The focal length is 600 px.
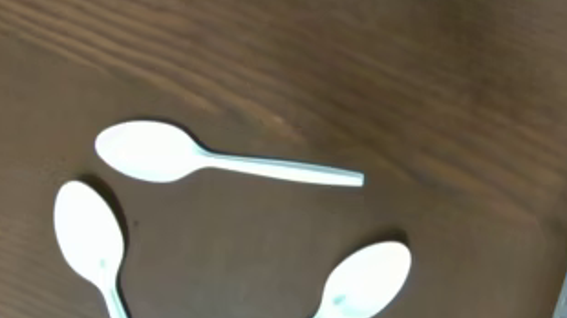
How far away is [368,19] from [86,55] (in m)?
0.19

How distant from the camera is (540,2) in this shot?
1.355ft

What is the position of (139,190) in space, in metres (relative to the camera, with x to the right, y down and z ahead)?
(-0.091, 0.021, 0.384)

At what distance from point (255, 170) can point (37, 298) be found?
0.517 ft

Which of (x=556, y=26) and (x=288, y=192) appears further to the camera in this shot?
(x=556, y=26)

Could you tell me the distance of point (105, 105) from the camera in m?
0.40

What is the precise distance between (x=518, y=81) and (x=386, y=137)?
98 mm

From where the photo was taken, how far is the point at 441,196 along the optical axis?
0.38 metres

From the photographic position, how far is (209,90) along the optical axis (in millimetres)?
399

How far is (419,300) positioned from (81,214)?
8.59 inches

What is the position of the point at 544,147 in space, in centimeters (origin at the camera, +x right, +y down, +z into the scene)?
(17.3, -0.8, 38.9)

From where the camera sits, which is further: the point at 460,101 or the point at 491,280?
the point at 460,101

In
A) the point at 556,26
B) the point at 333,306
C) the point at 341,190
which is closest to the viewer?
the point at 333,306

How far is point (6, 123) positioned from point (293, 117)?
7.32 inches

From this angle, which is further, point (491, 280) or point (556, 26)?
point (556, 26)

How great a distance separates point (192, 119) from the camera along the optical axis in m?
0.39

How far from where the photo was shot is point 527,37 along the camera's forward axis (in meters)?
0.41

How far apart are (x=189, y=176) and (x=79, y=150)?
7.3cm

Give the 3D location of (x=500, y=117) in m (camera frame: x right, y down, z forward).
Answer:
(0.144, -0.027, 0.394)

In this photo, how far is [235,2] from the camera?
41.3cm

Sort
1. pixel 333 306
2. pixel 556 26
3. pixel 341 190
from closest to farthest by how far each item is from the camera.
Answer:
pixel 333 306
pixel 341 190
pixel 556 26

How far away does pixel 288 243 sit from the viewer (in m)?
0.38

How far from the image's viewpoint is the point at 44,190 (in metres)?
0.38
